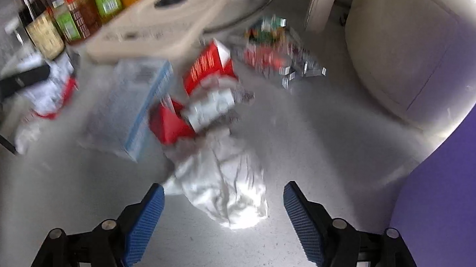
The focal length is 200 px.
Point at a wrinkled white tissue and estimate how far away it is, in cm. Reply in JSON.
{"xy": [218, 173], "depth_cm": 12.7}
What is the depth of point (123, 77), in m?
0.182
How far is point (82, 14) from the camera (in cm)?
25.6
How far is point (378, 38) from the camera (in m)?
0.133
